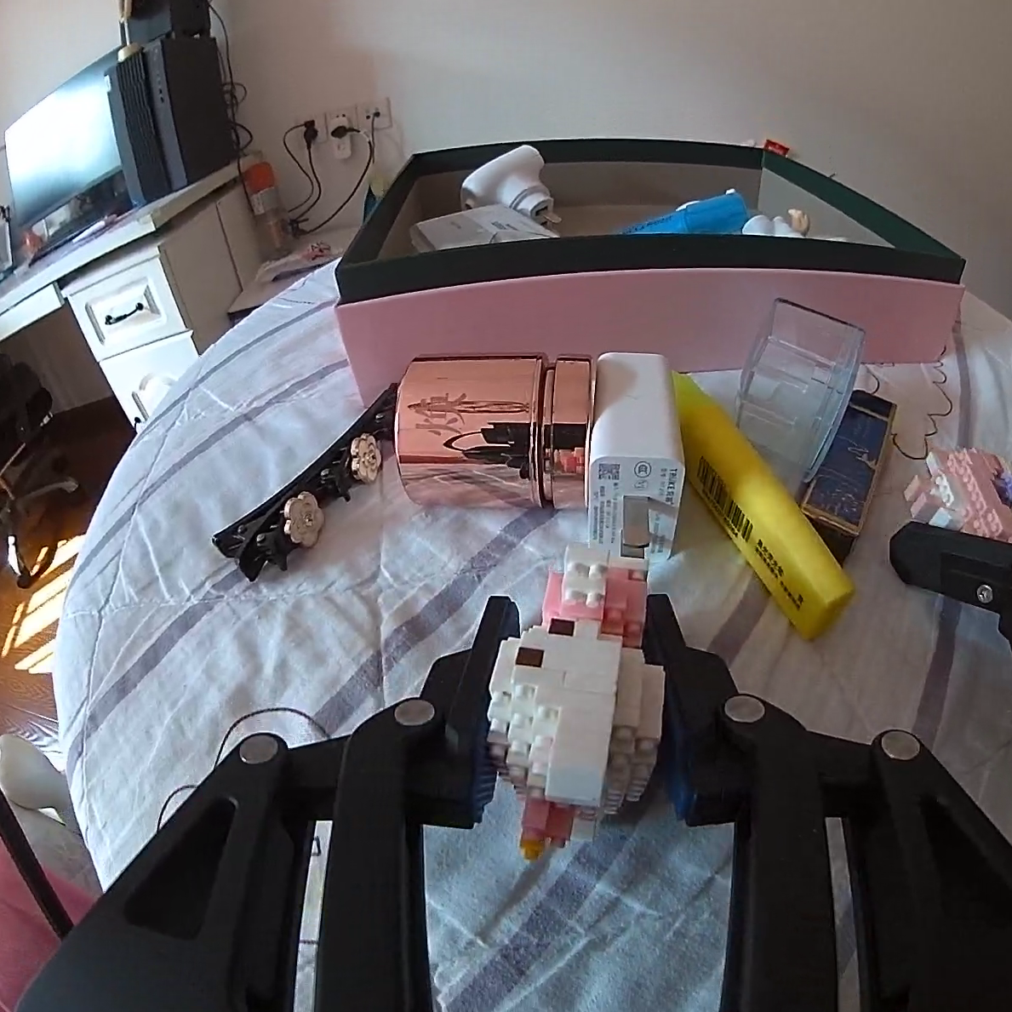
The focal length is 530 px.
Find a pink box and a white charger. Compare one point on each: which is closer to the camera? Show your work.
Pink box: pixel (700, 317), depth ~ 19.2 cm
White charger: pixel (633, 441), depth ~ 12.5 cm
Comparison: 12.5 < 19.2
Closer: white charger
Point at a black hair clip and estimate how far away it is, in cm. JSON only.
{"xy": [288, 521], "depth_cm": 13.8}
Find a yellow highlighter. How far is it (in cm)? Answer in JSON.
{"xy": [789, 556], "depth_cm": 12.3}
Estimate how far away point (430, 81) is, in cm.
98.1
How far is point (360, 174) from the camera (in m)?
1.099
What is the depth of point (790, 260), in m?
0.180
